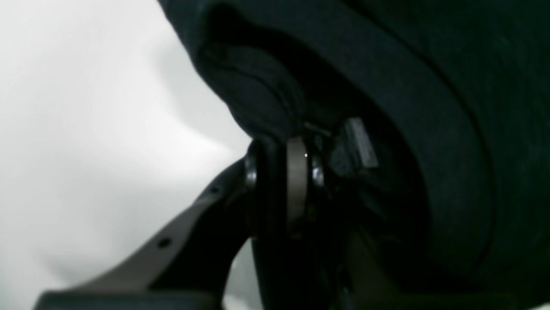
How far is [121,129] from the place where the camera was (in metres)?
0.162

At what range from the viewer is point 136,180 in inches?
6.57

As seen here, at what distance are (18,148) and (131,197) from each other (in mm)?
94

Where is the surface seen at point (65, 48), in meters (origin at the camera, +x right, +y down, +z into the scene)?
(-0.147, -0.074, 0.157)

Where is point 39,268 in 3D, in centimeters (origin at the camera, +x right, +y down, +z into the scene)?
(-19.6, 9.1, 18.7)

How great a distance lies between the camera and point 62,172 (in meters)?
0.171

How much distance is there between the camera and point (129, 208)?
0.560ft

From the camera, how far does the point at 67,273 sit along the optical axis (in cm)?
18.4

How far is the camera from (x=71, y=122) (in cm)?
16.3

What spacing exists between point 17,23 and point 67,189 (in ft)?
0.400

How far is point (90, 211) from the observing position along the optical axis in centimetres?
17.4

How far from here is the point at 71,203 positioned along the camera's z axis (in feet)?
0.573

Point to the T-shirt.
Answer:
(430, 64)

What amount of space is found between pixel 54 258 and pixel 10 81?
0.138 metres

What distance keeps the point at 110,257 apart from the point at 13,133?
11.5cm
